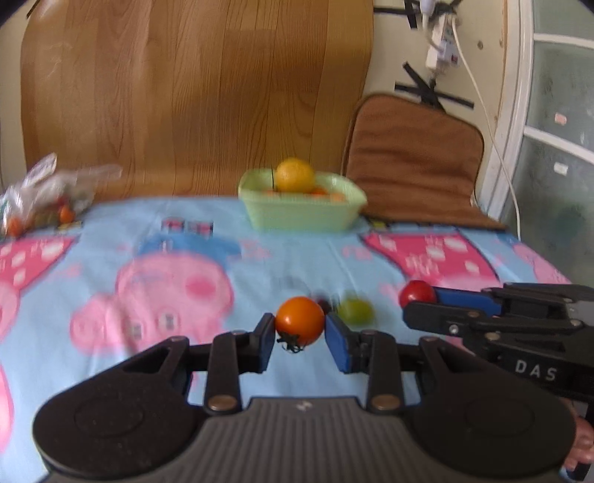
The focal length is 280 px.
When grasped by the same hand, would the orange tomato at pixel (300, 317) stick out less far from the fingers than the brown cushion at pixel (413, 156)?
Answer: Yes
If the brown cushion at pixel (413, 156) is the target, which direction of camera turn would correct the aim, left or right?
Answer: Right
Using a heat-style depth colormap where near is light and far is dark, would the orange tomato at pixel (300, 317) or the green tomato at pixel (355, 311) be the darker patch? Answer the orange tomato at pixel (300, 317) or the green tomato at pixel (355, 311).
Answer: The green tomato
